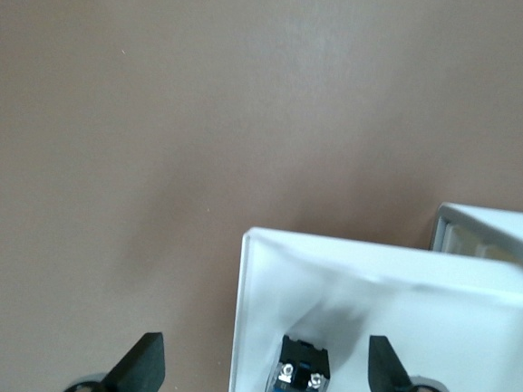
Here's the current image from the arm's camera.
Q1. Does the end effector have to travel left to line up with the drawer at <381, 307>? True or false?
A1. False.

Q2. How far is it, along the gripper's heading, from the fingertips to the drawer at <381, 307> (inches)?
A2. 1.1

